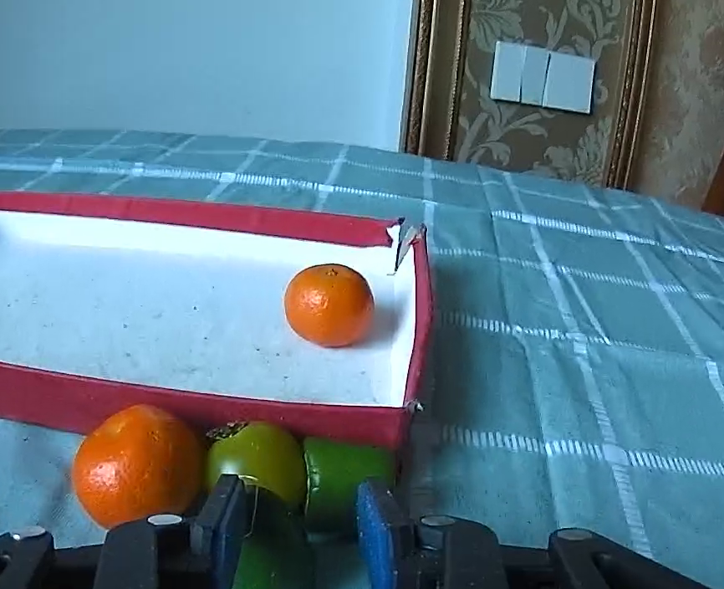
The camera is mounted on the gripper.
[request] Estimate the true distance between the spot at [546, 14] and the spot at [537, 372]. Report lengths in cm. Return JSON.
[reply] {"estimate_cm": 74.4}
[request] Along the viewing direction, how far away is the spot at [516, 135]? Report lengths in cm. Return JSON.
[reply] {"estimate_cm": 93.5}
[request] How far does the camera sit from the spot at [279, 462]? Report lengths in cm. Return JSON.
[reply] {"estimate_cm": 19.6}
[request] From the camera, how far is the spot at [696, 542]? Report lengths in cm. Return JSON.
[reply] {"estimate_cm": 21.3}
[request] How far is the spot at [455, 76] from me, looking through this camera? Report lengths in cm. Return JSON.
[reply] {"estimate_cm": 87.6}
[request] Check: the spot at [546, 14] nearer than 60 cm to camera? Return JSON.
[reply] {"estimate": false}
